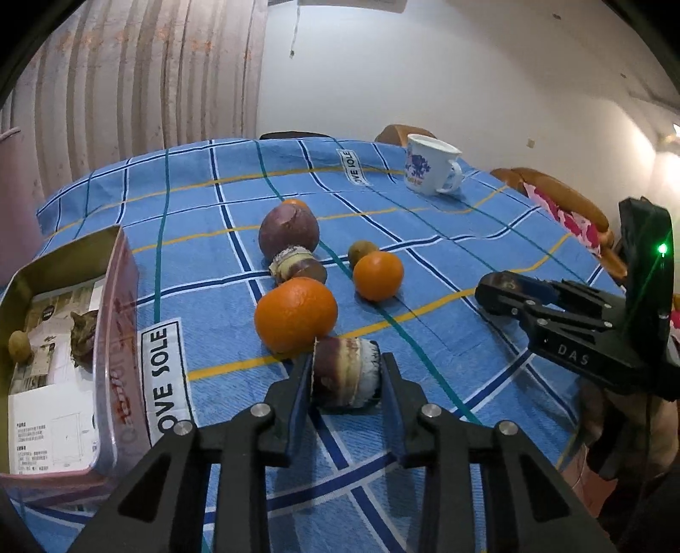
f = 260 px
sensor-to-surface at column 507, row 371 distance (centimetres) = 15.4
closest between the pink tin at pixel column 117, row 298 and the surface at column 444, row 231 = pink tin at pixel column 117, row 298
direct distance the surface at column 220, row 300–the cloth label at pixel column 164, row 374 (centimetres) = 6.9
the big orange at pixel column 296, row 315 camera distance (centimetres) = 13.0
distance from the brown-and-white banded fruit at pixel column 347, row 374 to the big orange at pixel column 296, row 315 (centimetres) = 4.1
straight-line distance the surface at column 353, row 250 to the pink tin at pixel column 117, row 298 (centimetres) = 18.1
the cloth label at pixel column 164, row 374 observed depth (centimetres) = 12.1
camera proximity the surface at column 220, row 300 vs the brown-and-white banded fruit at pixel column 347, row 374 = brown-and-white banded fruit at pixel column 347, row 374
